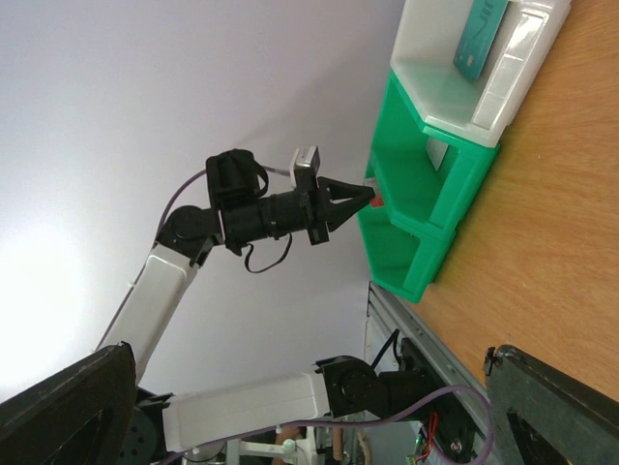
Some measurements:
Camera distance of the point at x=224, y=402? About 17.7 inches.
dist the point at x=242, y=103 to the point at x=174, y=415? About 19.8 inches.
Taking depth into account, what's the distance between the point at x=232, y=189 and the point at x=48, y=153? About 14.5 inches.
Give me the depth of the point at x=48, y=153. About 25.1 inches.
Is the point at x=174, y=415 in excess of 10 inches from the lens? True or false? True.
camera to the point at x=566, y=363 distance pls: About 11.3 inches.
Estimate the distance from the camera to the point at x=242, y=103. About 26.7 inches.
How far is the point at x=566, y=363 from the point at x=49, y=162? About 29.9 inches.
